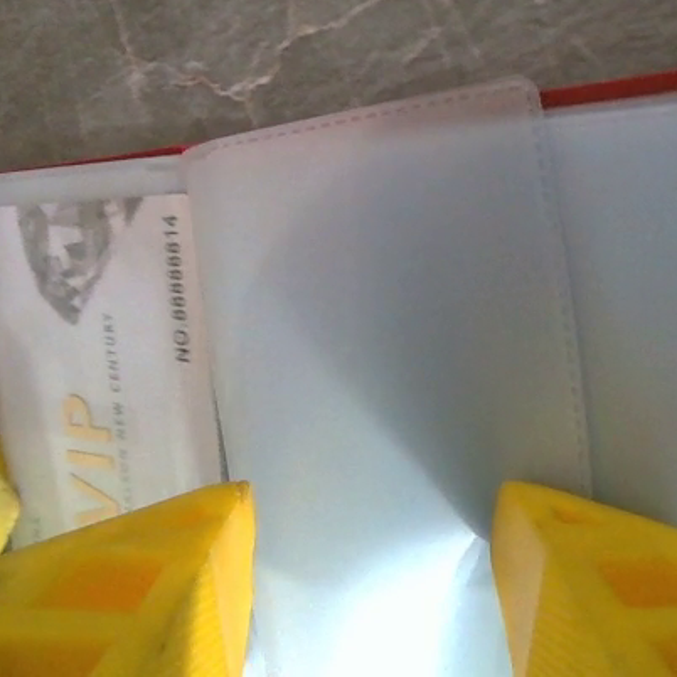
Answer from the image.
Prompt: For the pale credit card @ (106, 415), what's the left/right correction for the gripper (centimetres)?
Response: 5.0 centimetres left.

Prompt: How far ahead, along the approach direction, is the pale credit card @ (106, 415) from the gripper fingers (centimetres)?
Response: 2.7 centimetres.

